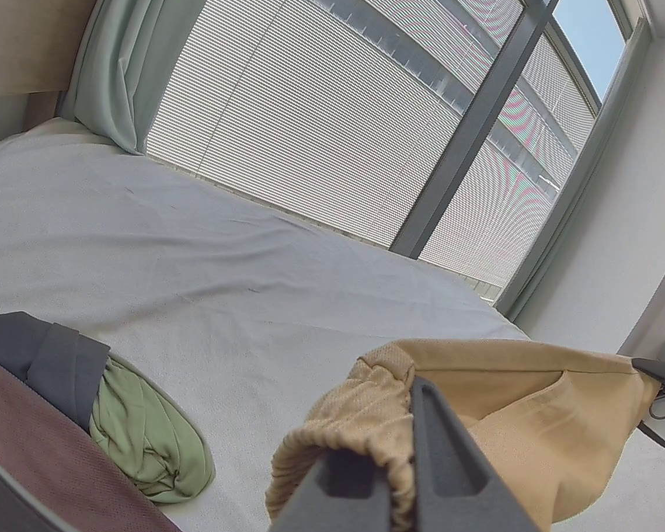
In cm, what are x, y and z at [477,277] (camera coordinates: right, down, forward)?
(93.8, 9.0, 182.8)

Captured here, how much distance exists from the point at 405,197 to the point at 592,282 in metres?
1.402

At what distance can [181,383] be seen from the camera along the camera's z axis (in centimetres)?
35.2

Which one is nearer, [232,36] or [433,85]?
[232,36]

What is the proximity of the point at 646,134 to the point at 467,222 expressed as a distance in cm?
154.9

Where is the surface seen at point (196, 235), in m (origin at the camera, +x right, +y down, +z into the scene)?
(-0.313, -0.063, 0.679)

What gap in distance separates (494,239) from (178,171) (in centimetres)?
173.4

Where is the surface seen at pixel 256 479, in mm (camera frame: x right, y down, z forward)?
(-88, 225, 292)

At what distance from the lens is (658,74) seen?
1121 millimetres

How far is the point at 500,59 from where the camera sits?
3.976 ft

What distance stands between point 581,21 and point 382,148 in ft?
5.562

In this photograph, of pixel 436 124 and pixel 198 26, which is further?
pixel 436 124

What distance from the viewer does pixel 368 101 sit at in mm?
1180

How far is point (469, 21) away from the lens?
1.092m

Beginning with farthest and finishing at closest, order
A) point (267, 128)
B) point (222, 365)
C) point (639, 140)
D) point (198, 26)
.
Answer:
point (639, 140) → point (267, 128) → point (198, 26) → point (222, 365)

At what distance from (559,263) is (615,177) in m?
0.745

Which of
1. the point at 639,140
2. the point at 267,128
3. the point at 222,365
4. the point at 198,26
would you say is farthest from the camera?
the point at 639,140

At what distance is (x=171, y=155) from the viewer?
1.030m

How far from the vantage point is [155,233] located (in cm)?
59.1

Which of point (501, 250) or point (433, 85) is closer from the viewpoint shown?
point (433, 85)

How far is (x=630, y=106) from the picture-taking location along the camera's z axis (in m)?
1.328

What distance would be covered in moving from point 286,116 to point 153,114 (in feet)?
1.605

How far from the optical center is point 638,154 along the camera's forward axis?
130.1cm
